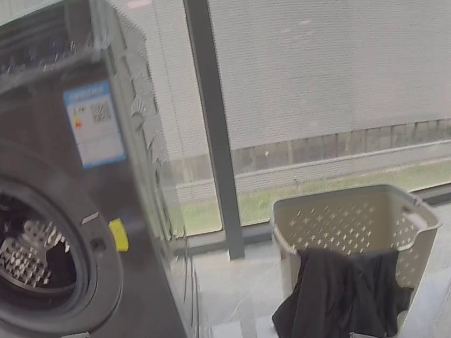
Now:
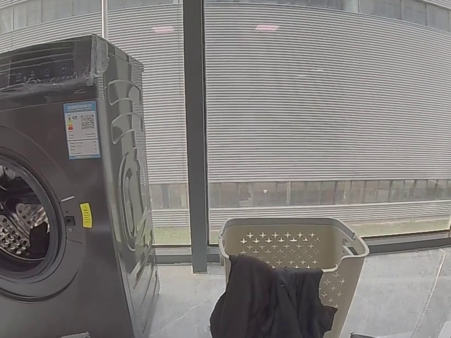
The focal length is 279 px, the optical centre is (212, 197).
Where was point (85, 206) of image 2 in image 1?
[115, 224]
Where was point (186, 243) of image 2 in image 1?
[218, 227]
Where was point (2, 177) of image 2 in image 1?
[1, 197]
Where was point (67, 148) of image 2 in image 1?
[78, 154]
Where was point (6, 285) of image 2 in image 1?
[35, 326]
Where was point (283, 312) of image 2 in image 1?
[361, 302]
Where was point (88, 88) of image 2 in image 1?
[94, 66]
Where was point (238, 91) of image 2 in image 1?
[252, 52]
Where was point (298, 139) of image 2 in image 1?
[325, 98]
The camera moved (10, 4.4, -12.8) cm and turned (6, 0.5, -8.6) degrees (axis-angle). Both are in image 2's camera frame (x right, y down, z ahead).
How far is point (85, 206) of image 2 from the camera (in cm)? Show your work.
Match in image 1: (115, 224)
Lens distortion: too large to triangulate
Estimated depth ≈ 55.5 cm
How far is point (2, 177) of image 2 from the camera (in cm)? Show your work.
Match in image 1: (1, 197)
Lens distortion: too large to triangulate
Estimated depth ≈ 64.8 cm
